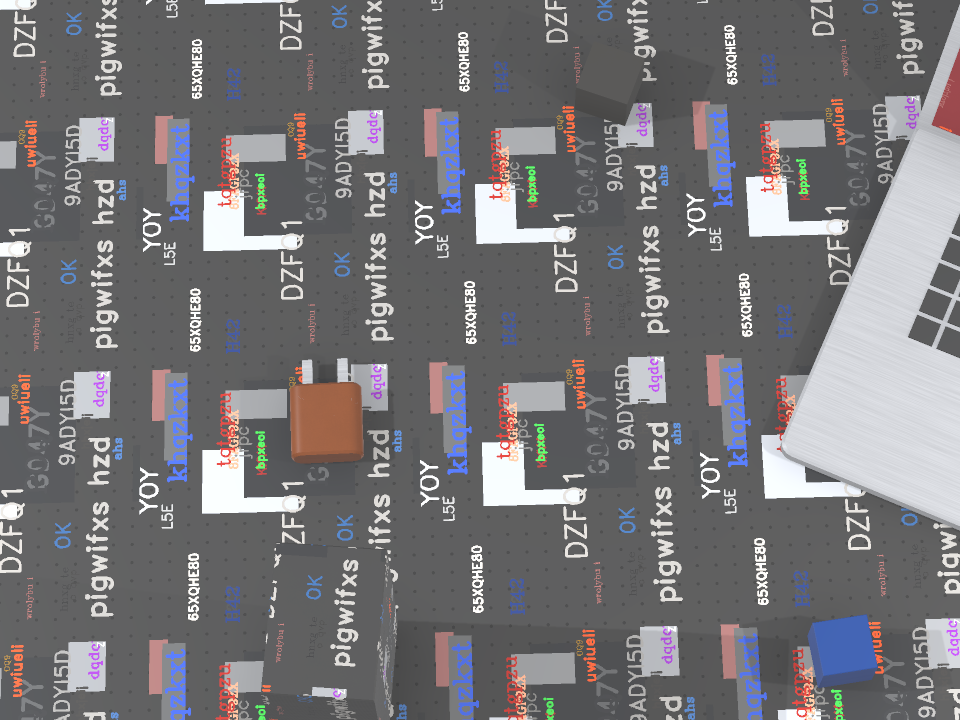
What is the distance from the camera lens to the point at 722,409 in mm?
1838

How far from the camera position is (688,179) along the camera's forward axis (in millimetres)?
1889

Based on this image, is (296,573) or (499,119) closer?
(296,573)

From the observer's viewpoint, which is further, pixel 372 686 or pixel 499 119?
pixel 499 119

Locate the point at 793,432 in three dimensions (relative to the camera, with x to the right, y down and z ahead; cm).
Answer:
(19.4, 4.5, 182.0)

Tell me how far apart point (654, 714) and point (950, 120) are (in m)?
0.423

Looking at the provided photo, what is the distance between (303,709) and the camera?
1639 mm

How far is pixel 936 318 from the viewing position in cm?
184.4

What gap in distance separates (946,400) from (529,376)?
25.9 centimetres

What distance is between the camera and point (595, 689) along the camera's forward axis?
5.842ft

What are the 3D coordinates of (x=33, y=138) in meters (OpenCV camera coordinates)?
(-0.288, -0.143, 1.902)

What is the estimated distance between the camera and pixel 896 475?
181.1 centimetres

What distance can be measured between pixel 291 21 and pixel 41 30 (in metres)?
0.163

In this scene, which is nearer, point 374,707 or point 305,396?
point 374,707

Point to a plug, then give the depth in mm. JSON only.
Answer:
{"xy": [326, 418], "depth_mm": 1817}

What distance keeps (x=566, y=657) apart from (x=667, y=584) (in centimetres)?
7.7

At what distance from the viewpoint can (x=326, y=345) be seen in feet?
6.084

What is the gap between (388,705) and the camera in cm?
175.1
